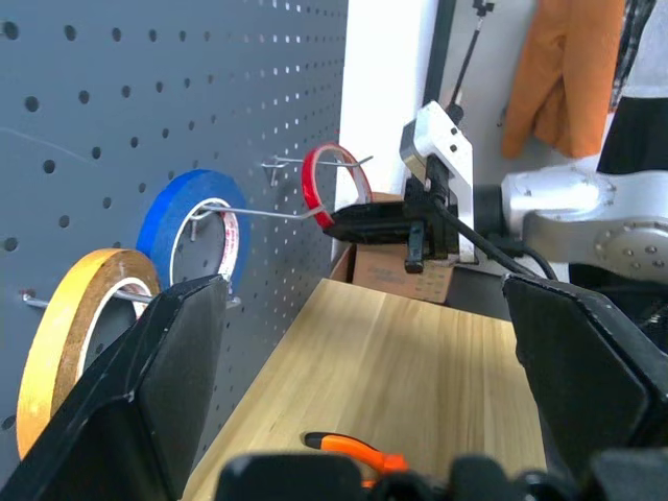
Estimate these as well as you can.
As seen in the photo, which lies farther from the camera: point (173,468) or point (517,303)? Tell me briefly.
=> Looks like point (517,303).
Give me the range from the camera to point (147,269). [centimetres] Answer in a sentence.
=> I'd estimate 19.7 centimetres.
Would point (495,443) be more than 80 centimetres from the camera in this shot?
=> no
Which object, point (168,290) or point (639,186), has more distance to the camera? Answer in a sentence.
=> Point (639,186) is further.
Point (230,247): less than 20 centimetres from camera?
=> no
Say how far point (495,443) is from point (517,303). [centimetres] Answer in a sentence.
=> It's about 32.7 centimetres.
